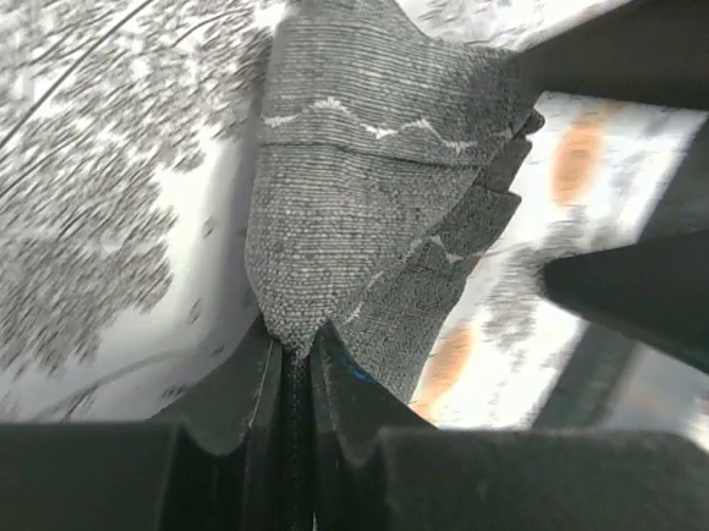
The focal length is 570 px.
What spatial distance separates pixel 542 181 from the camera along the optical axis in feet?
0.794

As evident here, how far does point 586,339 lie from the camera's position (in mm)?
348

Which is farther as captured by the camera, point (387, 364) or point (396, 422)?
point (387, 364)

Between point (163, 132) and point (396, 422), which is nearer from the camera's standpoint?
point (396, 422)

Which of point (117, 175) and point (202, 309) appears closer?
point (117, 175)

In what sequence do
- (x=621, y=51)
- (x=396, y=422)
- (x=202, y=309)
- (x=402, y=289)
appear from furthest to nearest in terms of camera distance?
(x=402, y=289)
(x=202, y=309)
(x=621, y=51)
(x=396, y=422)

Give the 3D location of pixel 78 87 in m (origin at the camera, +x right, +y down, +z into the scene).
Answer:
(-0.051, -0.033, 0.101)

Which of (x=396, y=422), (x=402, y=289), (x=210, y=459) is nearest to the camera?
(x=210, y=459)

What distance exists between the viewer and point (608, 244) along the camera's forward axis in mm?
321

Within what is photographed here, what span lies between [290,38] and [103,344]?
79 mm

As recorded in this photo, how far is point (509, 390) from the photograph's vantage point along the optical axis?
0.949 ft

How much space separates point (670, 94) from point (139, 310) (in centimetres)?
11.2

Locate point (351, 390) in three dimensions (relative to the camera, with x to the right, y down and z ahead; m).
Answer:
(-0.001, 0.020, 0.092)

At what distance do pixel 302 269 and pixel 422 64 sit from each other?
57 millimetres

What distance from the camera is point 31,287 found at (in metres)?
0.106

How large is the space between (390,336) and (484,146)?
0.193 ft

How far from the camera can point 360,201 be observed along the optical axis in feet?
0.409

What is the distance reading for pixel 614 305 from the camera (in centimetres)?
15.2

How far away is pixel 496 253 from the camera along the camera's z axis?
23.5 centimetres

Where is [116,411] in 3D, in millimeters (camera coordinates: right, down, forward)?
(-56, 35, 129)

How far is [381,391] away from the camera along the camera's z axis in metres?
0.092

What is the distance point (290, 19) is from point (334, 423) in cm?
8.7

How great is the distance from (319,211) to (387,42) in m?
0.042
